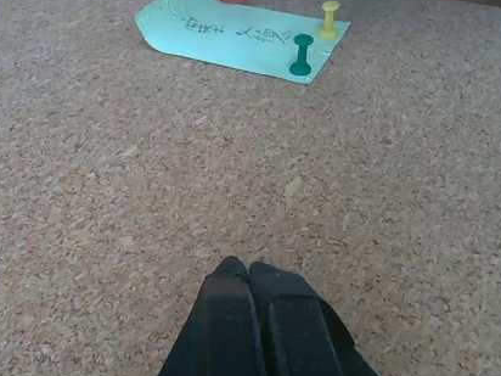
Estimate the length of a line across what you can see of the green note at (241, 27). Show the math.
True span ≈ 8.1 cm
Endpoints: (144, 8), (336, 46)
Apparent span = sqrt((336 - 144)^2 + (46 - 8)^2) = 196 px
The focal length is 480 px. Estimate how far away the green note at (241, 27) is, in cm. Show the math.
Depth = focal length * true span / apparent span = 480 * 8.1 / 196 = 19.8 cm
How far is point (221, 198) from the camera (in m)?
0.128
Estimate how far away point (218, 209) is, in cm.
12.5
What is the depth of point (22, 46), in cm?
19.0
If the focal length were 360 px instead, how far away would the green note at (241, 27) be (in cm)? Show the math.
Depth = focal length * true span / apparent span = 360 * 8.1 / 196 = 14.9 cm
